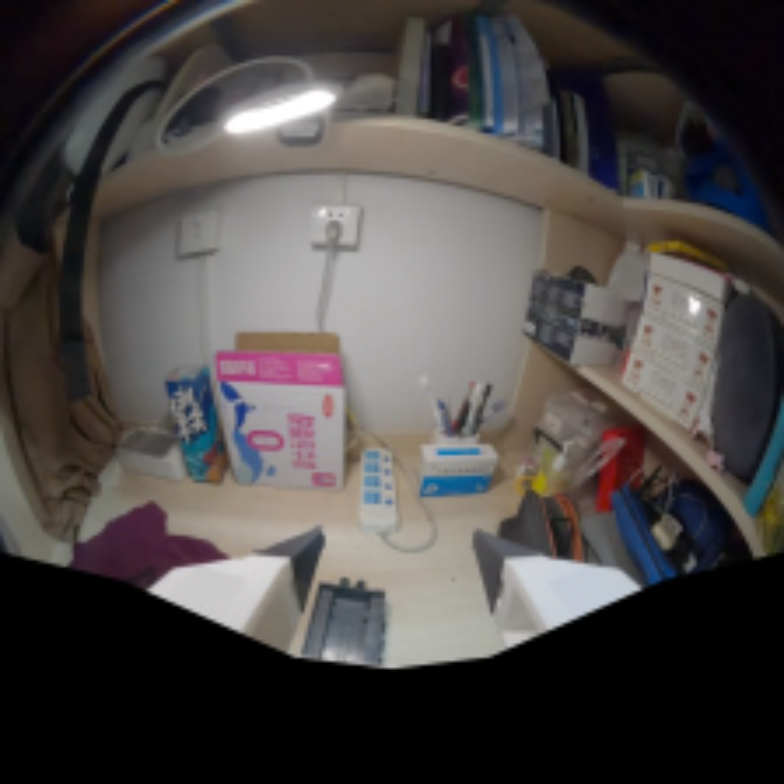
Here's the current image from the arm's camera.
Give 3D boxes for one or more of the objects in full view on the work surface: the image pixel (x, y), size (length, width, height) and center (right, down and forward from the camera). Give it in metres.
white power strip: [379, 512], [0.203, 0.058, 0.034], [-0.028, 0.184, 0.564] m

